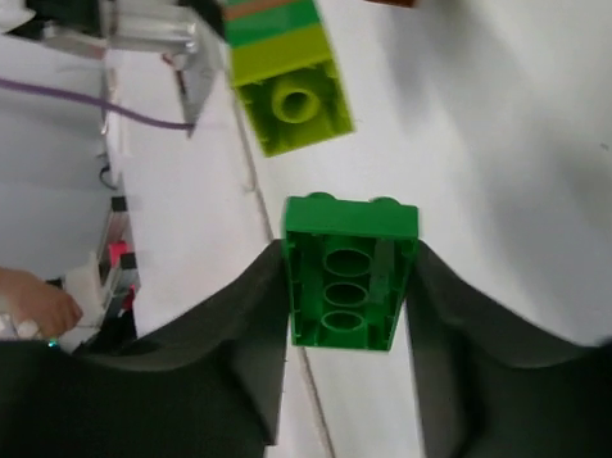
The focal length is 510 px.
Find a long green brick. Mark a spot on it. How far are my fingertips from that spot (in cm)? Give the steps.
Where the fingertips would meet: pixel (347, 251), depth ≈ 14.9 cm
Long green brick: pixel (254, 27), depth ≈ 16.4 cm
Forward = object depth − fingertip depth = 16.4 − 14.9 = 1.5 cm
Right of the fingertips ≈ -3.1 cm
Down from the fingertips ≈ -7.1 cm
Straight-line distance = √(forward² + right² + down²) = √(1.5² + (-3.1)² + (-7.1)²) = 7.9 cm
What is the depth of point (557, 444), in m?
0.05
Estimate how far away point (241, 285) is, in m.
0.11
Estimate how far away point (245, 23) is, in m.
0.17
